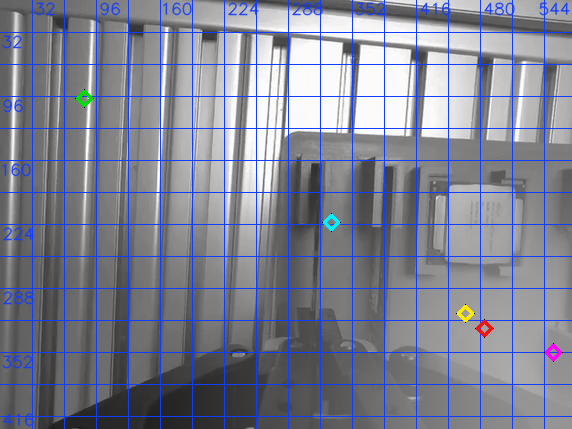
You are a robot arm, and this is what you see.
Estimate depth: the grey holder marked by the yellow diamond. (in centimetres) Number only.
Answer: 19.9
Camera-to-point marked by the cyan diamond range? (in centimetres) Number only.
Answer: 19.3
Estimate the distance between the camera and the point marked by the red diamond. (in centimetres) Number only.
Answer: 20.0
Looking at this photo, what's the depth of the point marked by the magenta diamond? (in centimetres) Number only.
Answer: 20.0
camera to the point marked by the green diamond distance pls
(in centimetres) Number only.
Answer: 19.1
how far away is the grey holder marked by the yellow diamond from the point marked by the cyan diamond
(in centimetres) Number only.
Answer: 9.3
